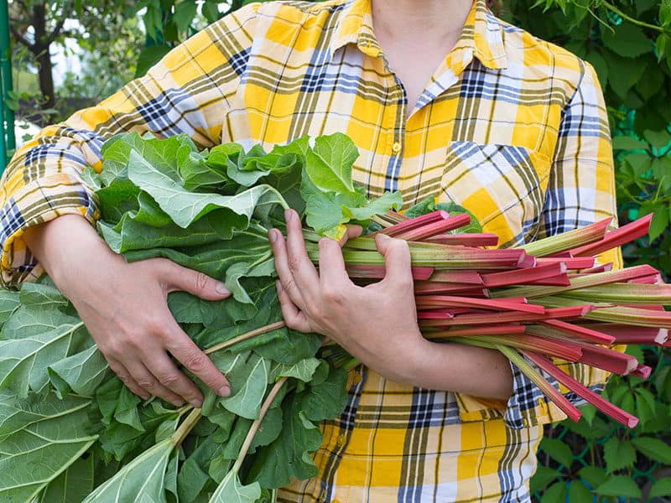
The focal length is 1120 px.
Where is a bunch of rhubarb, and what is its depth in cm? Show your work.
Pixel: (529, 298)
Edge pixels: (305, 235), (665, 335)
Size in pixels = √((665 - 305)² + (335 - 235)²) = 374 px
Real size ≈ 36.0 cm
Distance = focal length × real size / size in pixels = 1120 × 36.0 / 374 = 107.8 cm
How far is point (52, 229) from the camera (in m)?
1.116
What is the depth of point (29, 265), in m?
1.178
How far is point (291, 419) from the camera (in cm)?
112.8
